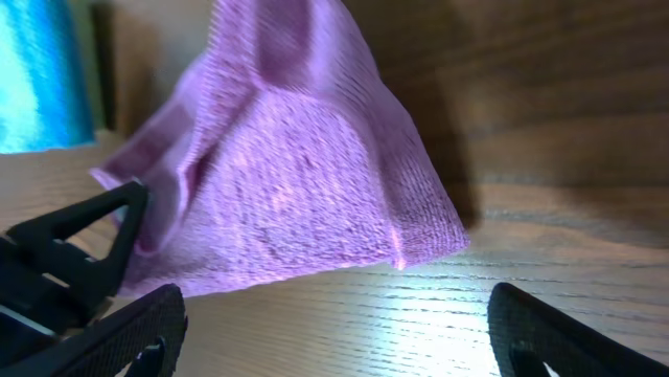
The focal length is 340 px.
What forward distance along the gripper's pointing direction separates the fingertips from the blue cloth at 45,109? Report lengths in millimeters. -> 202
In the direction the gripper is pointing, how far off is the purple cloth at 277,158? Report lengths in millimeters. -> 105
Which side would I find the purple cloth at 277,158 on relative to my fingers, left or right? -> left
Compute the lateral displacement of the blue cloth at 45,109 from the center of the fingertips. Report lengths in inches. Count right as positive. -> -9.2
